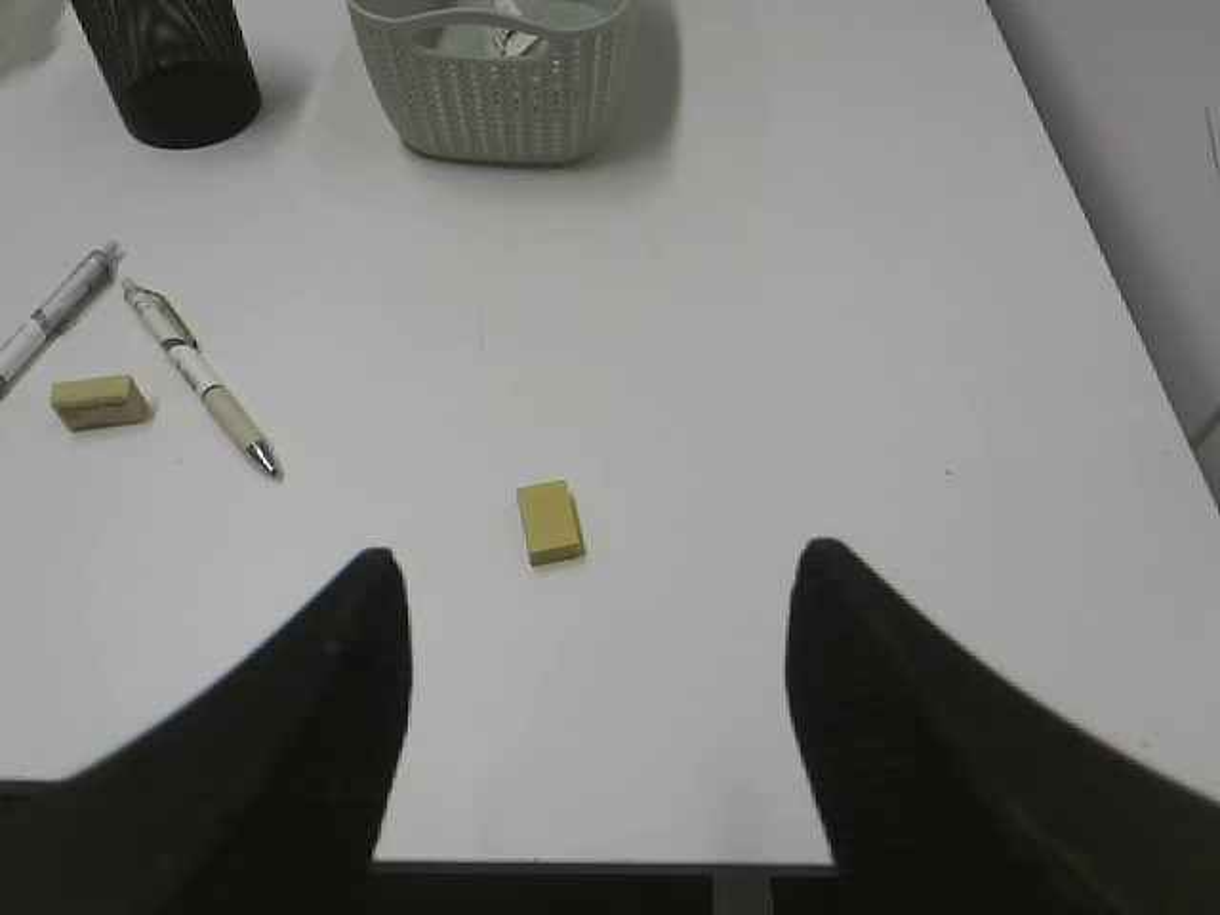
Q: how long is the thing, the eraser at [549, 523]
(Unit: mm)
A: 34 millimetres
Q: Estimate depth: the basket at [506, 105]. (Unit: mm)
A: 488 millimetres
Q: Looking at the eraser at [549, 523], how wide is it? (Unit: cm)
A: 2.3 centimetres
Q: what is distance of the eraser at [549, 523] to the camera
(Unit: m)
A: 0.375 metres
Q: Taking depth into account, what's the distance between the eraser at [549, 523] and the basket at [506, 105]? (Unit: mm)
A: 236 millimetres
